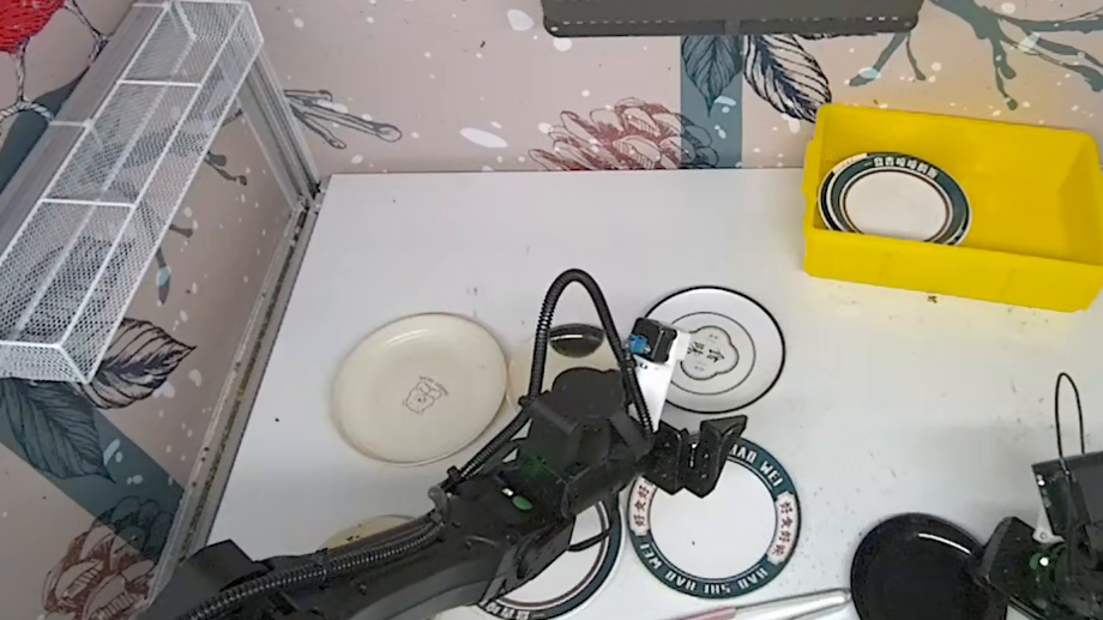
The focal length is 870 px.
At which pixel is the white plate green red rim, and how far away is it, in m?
(893, 197), 1.206 m
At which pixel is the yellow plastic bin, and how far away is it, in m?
(1043, 232), 1.175 m
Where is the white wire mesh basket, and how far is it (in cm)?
(94, 197), 79.0 cm
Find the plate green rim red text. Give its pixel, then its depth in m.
(725, 541), 0.892 m
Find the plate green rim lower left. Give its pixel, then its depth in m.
(562, 583), 0.861 m
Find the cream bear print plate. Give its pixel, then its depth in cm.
(417, 389), 102.2 cm
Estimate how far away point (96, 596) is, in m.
0.841
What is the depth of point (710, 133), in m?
1.256
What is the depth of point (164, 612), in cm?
45.1
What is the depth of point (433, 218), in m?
1.194
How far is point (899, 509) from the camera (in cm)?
93.7
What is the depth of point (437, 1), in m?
1.096
